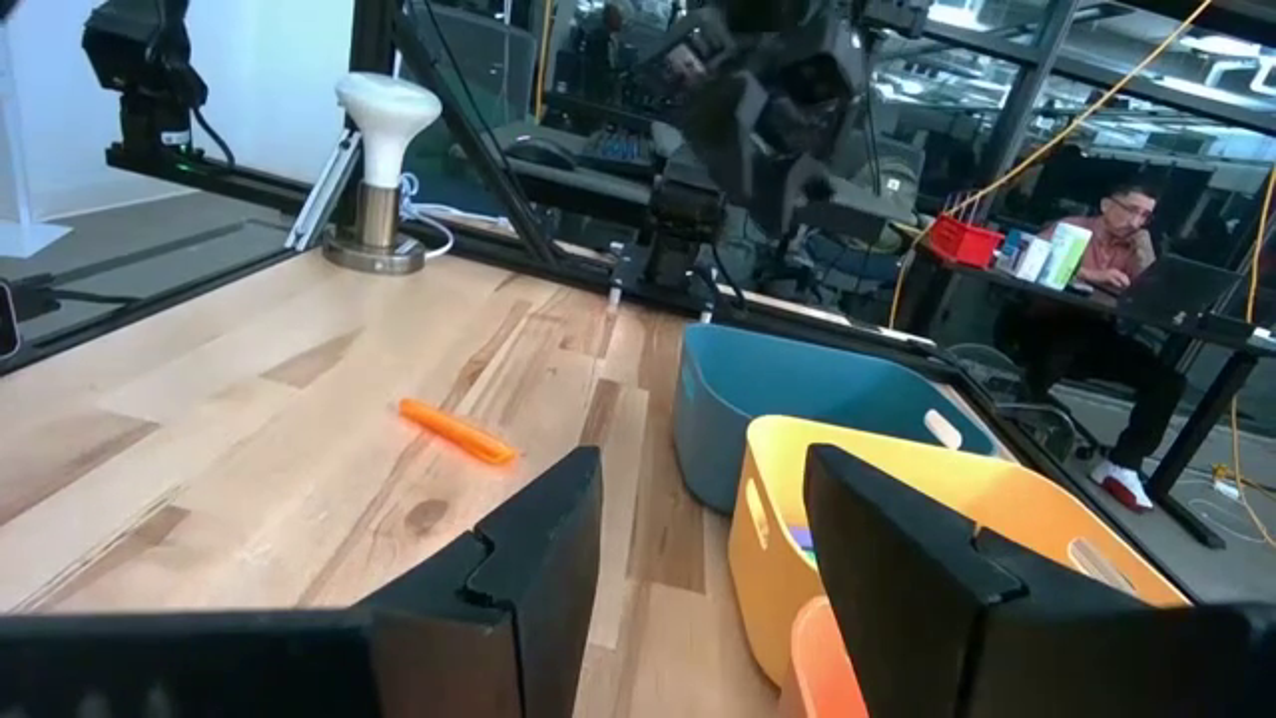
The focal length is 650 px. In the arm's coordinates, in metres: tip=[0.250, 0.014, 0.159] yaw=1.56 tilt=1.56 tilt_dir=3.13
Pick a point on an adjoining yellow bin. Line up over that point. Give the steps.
Adjoining yellow bin: pixel (1003, 497)
Spot straight below the gripper: below the image
Gap right in the image ≈ 0.241 m
Gap up in the image ≈ 0.238 m
Image right, in the arm's axes = (cos(yaw), sin(yaw)) = (cos(1.56), sin(1.56)) = (0.011, 1.000)
Image up, in the arm's axes = (-sin(yaw), cos(yaw)) = (-1.000, 0.011)
Move = gap right · image right + gap up · image up = 0.241 · (0.011, 1.000) + 0.238 · (-1.000, 0.011) = (-0.235, 0.244) m
Goal = tip + move = (0.250, 0.014) + (-0.235, 0.244) = (0.015, 0.258) m
Distance to move = √((-0.235)² + 0.244²) = 0.339 m
Lined up to begin with (within 0.02 m)? 0.339 ≥ 0.02, so no
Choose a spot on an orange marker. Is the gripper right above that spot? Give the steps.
Orange marker: pixel (445, 425)
Spot straight below the gripper: below the image
Gap right in the image ≈ -0.100 m
Gap up in the image ≈ 0.272 m
Image right, in the arm's axes = (cos(yaw), sin(yaw)) = (cos(1.56), sin(1.56)) = (0.011, 1.000)
Image up, in the arm's axes = (-sin(yaw), cos(yaw)) = (-1.000, 0.011)
Move = gap right · image right + gap up · image up = -0.100 · (0.011, 1.000) + 0.272 · (-1.000, 0.011) = (-0.273, -0.097) m
Goal = tip + move = (0.250, 0.014) + (-0.273, -0.097) = (-0.023, -0.083) m
Distance to move = √((-0.273)² + (-0.097)²) = 0.290 m
Lined up (within 0.02 m)? 0.290 ≥ 0.02, so no
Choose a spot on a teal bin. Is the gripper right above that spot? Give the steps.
Teal bin: pixel (750, 375)
Spot straight below the gripper: below the image
Gap right in the image ≈ 0.105 m
Gap up in the image ≈ 0.372 m
Image right, in the arm's axes = (cos(yaw), sin(yaw)) = (cos(1.56), sin(1.56)) = (0.011, 1.000)
Image up, in the arm's axes = (-sin(yaw), cos(yaw)) = (-1.000, 0.011)
Move = gap right · image right + gap up · image up = 0.105 · (0.011, 1.000) + 0.372 · (-1.000, 0.011) = (-0.371, 0.109) m
Goal = tip + move = (0.250, 0.014) + (-0.371, 0.109) = (-0.121, 0.123) m
Distance to move = √((-0.371)² + 0.109²) = 0.387 m
Lined up (within 0.02 m)? 0.387 ≥ 0.02, so no
